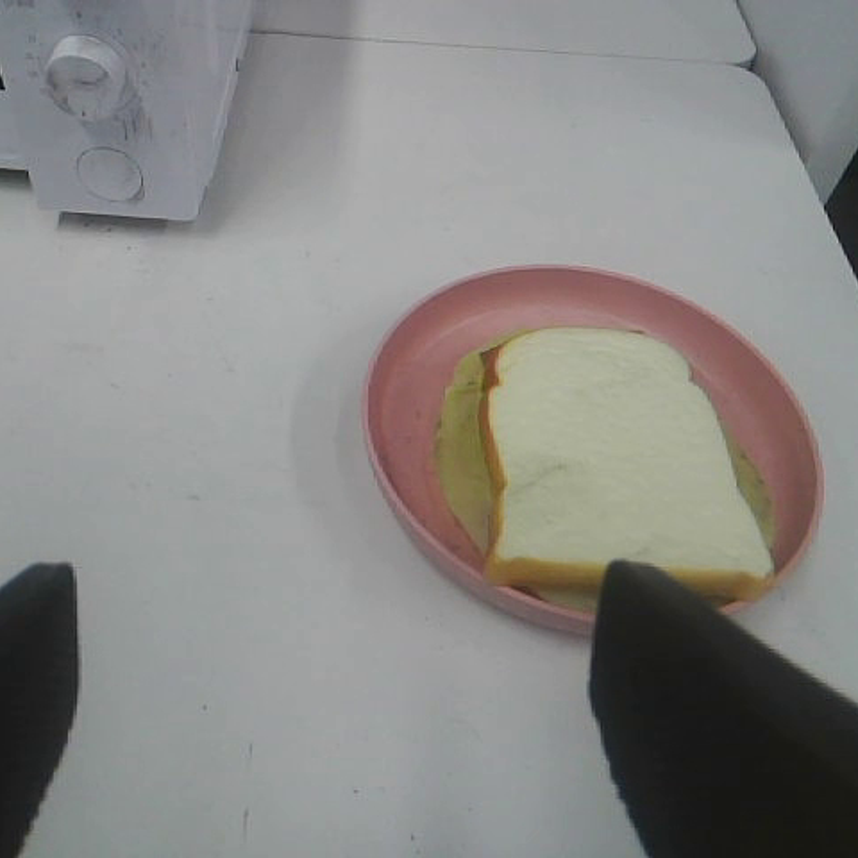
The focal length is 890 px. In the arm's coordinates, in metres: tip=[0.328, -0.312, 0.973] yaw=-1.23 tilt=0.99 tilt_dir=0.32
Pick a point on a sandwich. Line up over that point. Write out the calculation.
Sandwich: at (619, 454)
Going straight down, the gripper lands: below the picture
Error right in the picture ≈ 0.131 m
Error up in the picture ≈ 0.155 m
Picture right, in the arm's axes = (cos(yaw), sin(yaw)) = (cos(-1.23), sin(-1.23)) = (0.334, -0.942)
Picture up, in the arm's axes = (-sin(yaw), cos(yaw)) = (0.942, 0.334)
Move = error right × picture right + error up × picture up = 0.131 × (0.334, -0.942) + 0.155 × (0.942, 0.334) = (0.190, -0.072) m
Target = tip + move = (0.328, -0.312) + (0.190, -0.072) = (0.518, -0.384) m
Length of the move = √(0.190² + (-0.072)²) = 0.203 m
Lined up already (within 0.02 m)? 0.203 ≥ 0.02, so no
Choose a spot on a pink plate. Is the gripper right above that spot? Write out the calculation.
Pink plate: at (394, 386)
Going straight down, the gripper lands: below the picture
Error right in the picture ≈ 0.043 m
Error up in the picture ≈ 0.221 m
Picture right, in the arm's axes = (cos(yaw), sin(yaw)) = (cos(-1.23), sin(-1.23)) = (0.334, -0.942)
Picture up, in the arm's axes = (-sin(yaw), cos(yaw)) = (0.942, 0.334)
Move = error right × picture right + error up × picture up = 0.043 × (0.334, -0.942) + 0.221 × (0.942, 0.334) = (0.223, 0.033) m
Target = tip + move = (0.328, -0.312) + (0.223, 0.033) = (0.551, -0.279) m
Length of the move = √(0.223² + 0.033²) = 0.225 m
Lined up (within 0.02 m)? 0.225 ≥ 0.02, so no
